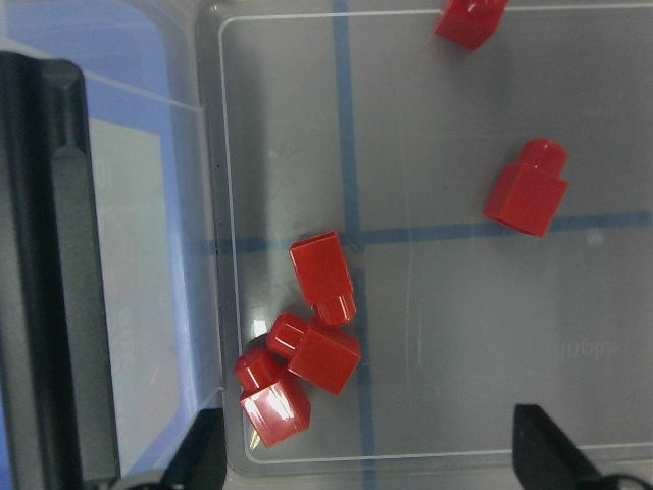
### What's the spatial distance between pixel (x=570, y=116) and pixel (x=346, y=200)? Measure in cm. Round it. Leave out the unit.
16

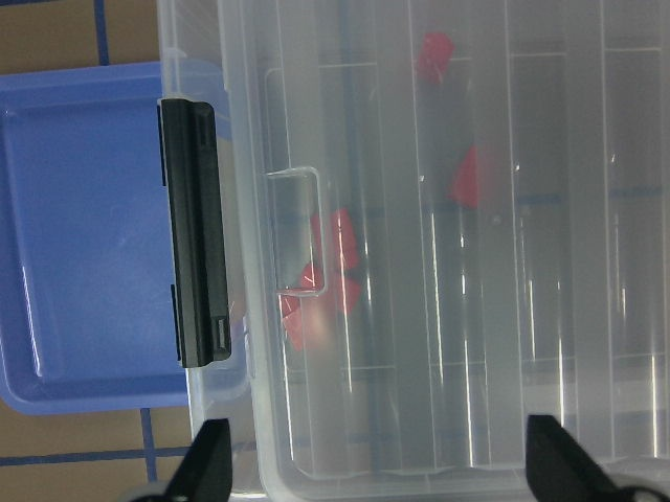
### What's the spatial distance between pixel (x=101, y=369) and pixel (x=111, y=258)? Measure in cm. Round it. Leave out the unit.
12

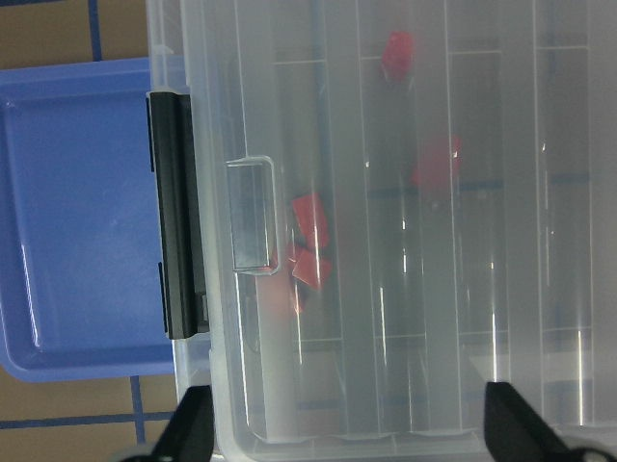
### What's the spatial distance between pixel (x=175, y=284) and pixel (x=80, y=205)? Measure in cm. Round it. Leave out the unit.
26

